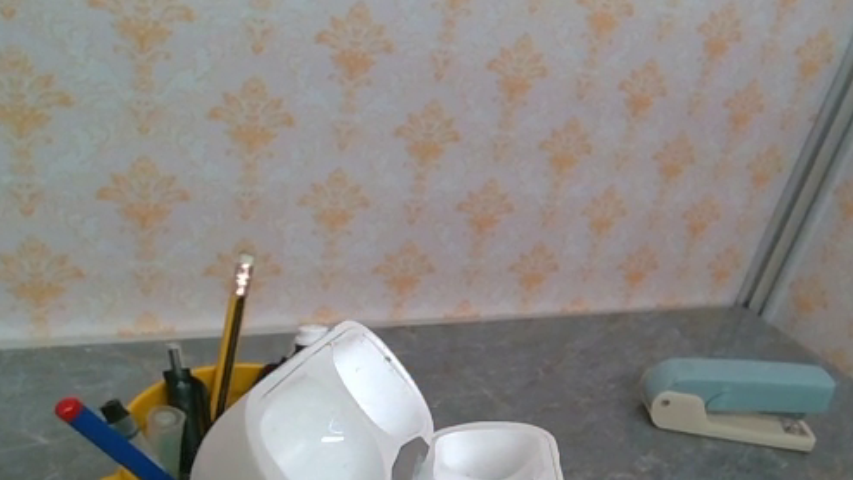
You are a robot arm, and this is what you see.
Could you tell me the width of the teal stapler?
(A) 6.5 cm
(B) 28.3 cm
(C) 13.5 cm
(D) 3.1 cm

A

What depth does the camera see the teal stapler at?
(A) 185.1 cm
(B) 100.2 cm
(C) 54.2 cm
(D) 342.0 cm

C

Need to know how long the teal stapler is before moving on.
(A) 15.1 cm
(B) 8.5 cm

A

